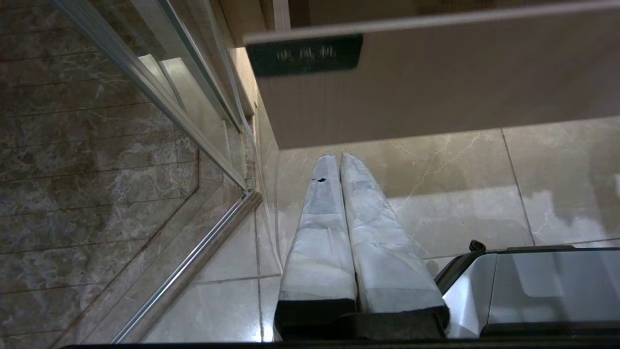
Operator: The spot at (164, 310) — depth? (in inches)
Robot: I'd estimate 23.6 in.
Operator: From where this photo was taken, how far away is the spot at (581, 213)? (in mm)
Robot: The camera is 665 mm from the spot at (581, 213).
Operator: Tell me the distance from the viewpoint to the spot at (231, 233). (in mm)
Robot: Roughly 646 mm from the viewpoint.
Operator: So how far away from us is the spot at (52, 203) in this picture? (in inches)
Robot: The camera is 25.3 in from the spot at (52, 203).
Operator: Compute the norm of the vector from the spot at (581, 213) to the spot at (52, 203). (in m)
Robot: Just about 1.101 m.
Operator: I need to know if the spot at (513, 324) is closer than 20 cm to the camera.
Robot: Nope
